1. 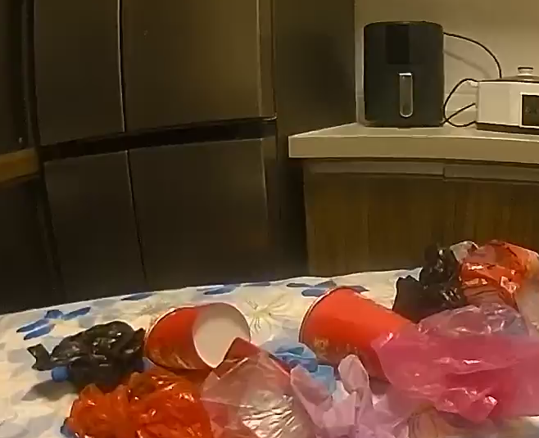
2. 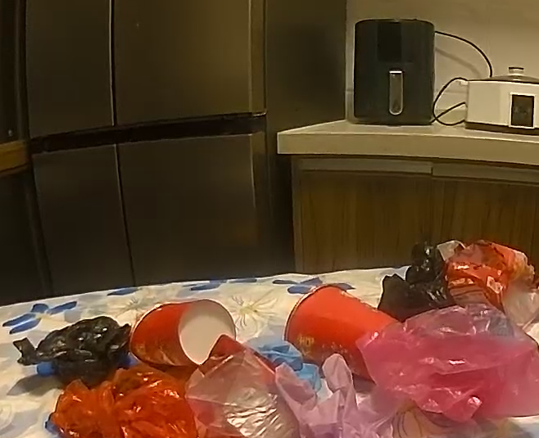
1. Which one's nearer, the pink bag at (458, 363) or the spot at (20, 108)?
the pink bag at (458, 363)
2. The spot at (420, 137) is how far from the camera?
39.9 in
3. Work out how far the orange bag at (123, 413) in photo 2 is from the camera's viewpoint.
12.1 in
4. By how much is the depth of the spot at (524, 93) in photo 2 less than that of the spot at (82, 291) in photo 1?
10.0 in
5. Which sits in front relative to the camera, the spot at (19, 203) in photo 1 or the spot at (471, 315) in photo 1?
the spot at (471, 315) in photo 1
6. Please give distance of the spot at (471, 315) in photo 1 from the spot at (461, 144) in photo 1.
29.6 in
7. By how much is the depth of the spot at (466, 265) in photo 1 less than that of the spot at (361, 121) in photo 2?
35.7 in
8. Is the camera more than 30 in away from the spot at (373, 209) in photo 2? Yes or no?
yes
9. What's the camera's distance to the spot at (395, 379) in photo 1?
12.4 in
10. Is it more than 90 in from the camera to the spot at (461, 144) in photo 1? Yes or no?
no
